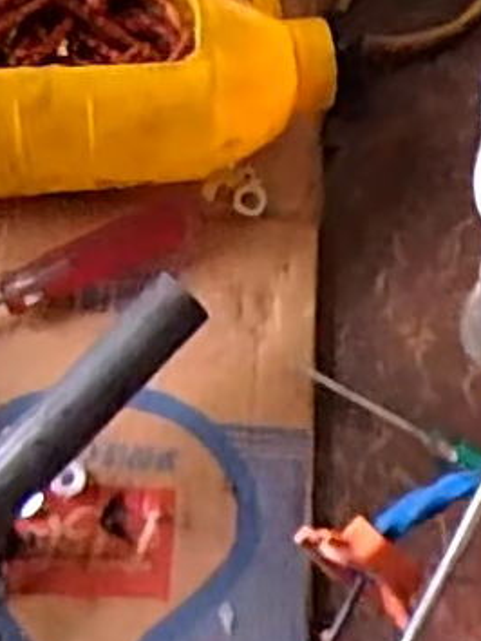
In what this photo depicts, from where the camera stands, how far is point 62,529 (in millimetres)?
477

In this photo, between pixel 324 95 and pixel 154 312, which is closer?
pixel 154 312

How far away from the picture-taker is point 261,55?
0.463 metres

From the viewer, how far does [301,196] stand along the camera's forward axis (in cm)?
53.2

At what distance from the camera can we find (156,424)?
1.622 feet

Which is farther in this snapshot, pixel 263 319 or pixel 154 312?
pixel 263 319

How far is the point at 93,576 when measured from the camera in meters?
0.474

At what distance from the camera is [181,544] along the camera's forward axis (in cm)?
47.6

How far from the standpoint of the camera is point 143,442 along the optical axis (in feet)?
1.610

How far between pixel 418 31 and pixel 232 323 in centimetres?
18.6

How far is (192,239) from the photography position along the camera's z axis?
20.14 inches

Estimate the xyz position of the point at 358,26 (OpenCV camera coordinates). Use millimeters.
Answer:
(60, -148, 572)

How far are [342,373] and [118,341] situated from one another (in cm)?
11.8

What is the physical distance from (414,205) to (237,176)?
0.086 metres

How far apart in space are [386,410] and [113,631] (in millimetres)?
147

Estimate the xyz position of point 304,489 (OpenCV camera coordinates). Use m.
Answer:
(0.026, 0.067, 0.476)

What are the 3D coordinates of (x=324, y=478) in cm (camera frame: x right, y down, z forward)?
(3.6, 6.6, 50.3)

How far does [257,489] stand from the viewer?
0.478 m

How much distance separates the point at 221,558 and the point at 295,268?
0.128m

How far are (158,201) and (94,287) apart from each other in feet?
0.156
